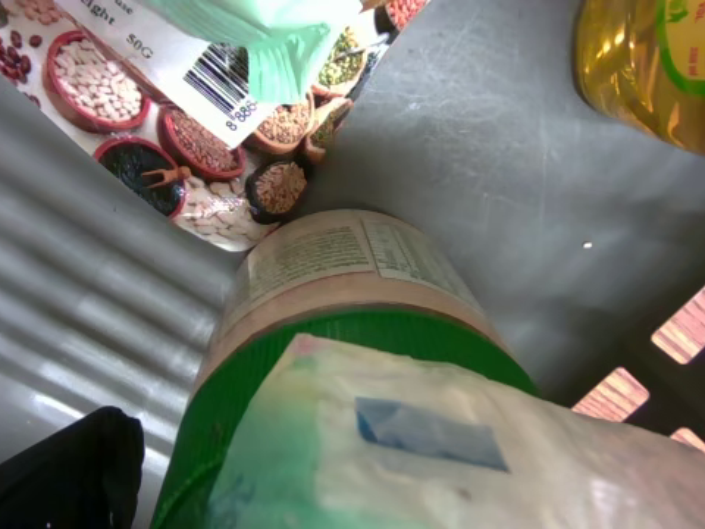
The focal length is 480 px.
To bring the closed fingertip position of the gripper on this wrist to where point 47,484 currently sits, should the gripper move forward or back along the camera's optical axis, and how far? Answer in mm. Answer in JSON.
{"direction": "back", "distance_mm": 27}

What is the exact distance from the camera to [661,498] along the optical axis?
0.06 metres

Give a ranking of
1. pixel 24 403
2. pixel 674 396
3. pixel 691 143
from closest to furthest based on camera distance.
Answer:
pixel 691 143 < pixel 674 396 < pixel 24 403

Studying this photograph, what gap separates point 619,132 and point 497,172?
3.4 centimetres

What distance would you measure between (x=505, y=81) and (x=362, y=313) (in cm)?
7.9

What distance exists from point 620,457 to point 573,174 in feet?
0.30

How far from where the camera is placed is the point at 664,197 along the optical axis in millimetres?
137

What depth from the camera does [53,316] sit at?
13.9 cm

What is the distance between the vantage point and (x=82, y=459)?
7.8 cm

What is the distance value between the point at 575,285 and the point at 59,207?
0.15 metres

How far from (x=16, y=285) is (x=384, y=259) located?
0.11 metres

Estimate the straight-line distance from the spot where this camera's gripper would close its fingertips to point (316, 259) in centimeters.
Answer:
3.6

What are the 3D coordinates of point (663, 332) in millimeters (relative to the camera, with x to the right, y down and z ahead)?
(84, 18, 131)

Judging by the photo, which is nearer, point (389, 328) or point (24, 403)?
point (389, 328)

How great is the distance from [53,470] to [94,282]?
77mm

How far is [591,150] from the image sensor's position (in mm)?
132

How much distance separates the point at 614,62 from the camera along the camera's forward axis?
0.355 ft

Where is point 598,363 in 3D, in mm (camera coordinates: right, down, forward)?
(71, 29, 141)

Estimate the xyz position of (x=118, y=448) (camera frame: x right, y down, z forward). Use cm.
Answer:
(-4.6, 3.6, 9.1)

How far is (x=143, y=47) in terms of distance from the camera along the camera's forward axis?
8.8 cm

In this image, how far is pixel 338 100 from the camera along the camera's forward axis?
0.11 metres

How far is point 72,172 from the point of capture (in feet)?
0.41

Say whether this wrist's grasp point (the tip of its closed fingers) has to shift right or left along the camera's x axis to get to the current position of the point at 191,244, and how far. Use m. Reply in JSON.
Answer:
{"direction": "left", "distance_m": 0.041}

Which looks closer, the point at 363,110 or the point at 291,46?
the point at 291,46

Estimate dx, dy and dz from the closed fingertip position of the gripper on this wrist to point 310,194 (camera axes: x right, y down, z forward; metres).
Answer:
(-0.006, -0.053, 0.036)

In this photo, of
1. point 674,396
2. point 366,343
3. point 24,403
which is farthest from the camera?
point 24,403

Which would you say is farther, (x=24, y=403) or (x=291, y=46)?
(x=24, y=403)
